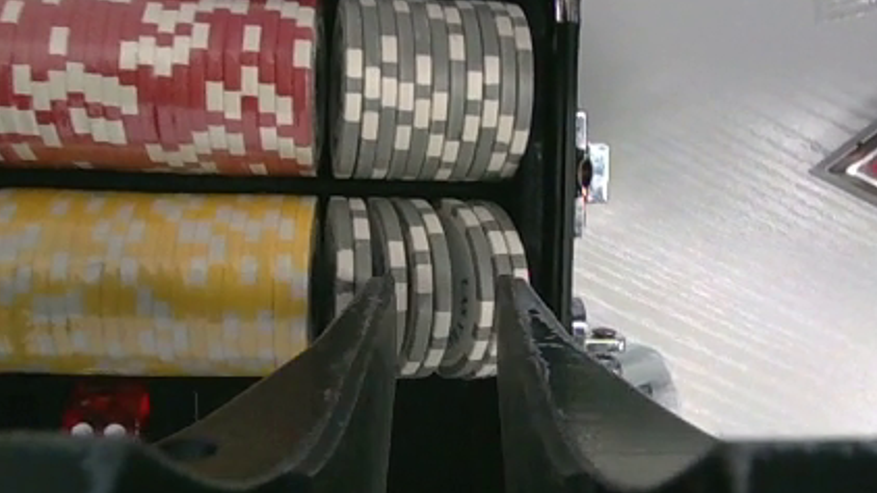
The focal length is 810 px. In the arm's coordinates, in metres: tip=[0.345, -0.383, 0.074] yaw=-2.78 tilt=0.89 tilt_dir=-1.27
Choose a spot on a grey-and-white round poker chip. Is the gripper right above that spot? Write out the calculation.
Grey-and-white round poker chip: at (410, 209)
Going straight down, the gripper lands at: (442, 287)
Offset right in the image ≈ -0.006 m
Offset up in the image ≈ 0.016 m
Image right, in the arm's axes = (cos(yaw), sin(yaw)) = (cos(-2.78), sin(-2.78)) = (-0.935, -0.354)
Image up, in the arm's axes = (-sin(yaw), cos(yaw)) = (0.354, -0.935)
Move = offset right × image right + offset up × image up = -0.006 × (-0.935, -0.354) + 0.016 × (0.354, -0.935) = (0.011, -0.013) m
Target = tip + move = (0.345, -0.383) + (0.011, -0.013) = (0.356, -0.396) m
Length of the move = √(0.011² + (-0.013)²) = 0.017 m
Lined up (within 0.02 m)? 0.017 < 0.02, so yes
